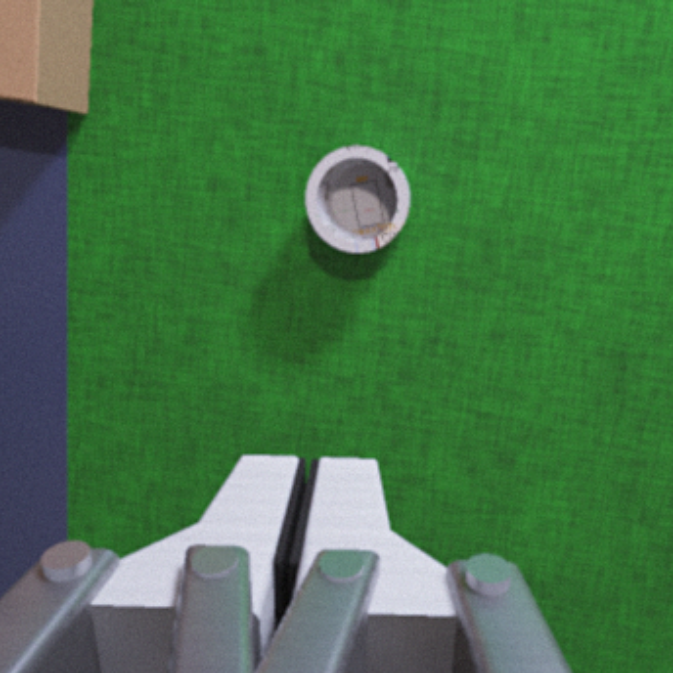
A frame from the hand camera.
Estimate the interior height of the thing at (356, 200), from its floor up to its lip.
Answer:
2.5 cm.
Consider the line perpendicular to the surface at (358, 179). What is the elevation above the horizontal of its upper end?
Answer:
89°.
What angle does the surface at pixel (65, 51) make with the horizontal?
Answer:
90°.
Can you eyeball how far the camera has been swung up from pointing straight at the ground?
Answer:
16°.
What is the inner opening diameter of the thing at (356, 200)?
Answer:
3.6 cm.
